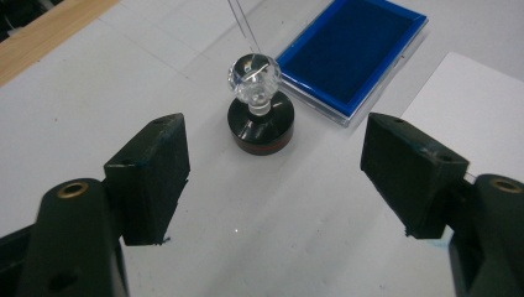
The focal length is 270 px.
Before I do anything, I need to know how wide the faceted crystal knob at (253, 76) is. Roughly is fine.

about 3 centimetres

